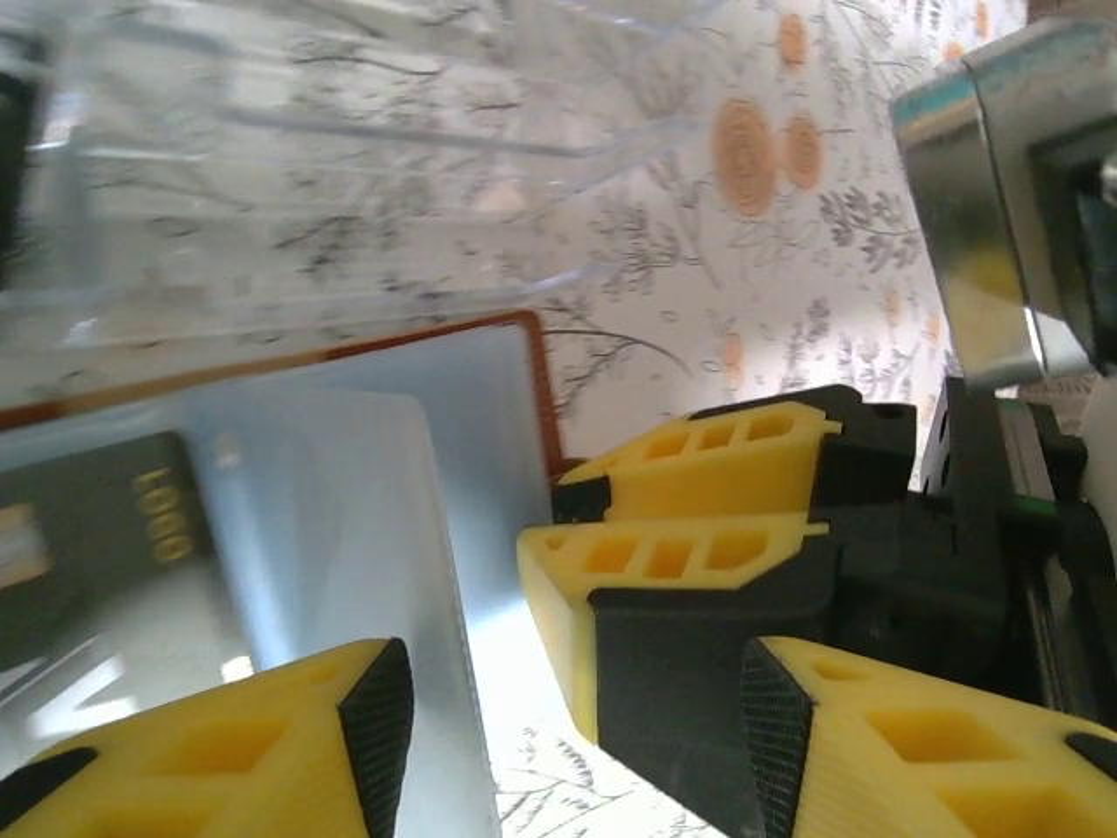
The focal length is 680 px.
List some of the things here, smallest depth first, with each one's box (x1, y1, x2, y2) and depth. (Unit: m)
1. dark gray bank card: [0, 433, 251, 775], 0.105 m
2. black object: [588, 538, 838, 835], 0.106 m
3. clear plastic tray: [0, 0, 721, 344], 0.120 m
4. black object: [552, 386, 916, 524], 0.127 m

